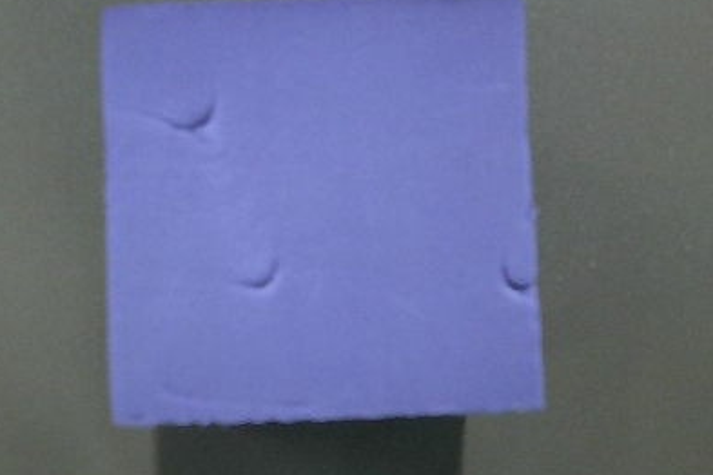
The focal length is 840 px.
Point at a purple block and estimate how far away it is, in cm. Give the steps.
Location: (323, 209)
Edge pixels: (107, 216), (531, 201)
Apparent size = √((531 - 107)² + (216 - 201)²) = 424 px
Actual size ≈ 6.0 cm
Depth = focal length · actual size / apparent size = 840 · 6.0 / 424 = 11.9 cm
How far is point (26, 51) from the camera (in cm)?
18.0
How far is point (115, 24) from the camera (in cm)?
11.9
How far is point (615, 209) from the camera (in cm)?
17.9
